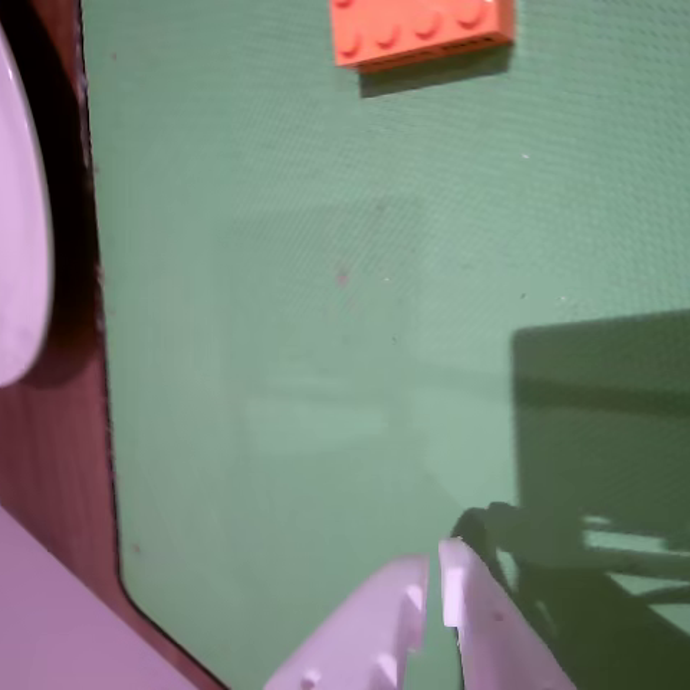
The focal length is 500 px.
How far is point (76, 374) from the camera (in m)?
0.23
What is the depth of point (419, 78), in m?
0.10
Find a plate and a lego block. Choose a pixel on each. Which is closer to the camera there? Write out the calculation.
Plate: at (5, 269), depth ≈ 22.1 cm
Lego block: at (378, 35), depth ≈ 9.4 cm
Compare the depths: 9.4 < 22.1
Answer: lego block
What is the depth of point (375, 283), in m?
0.12
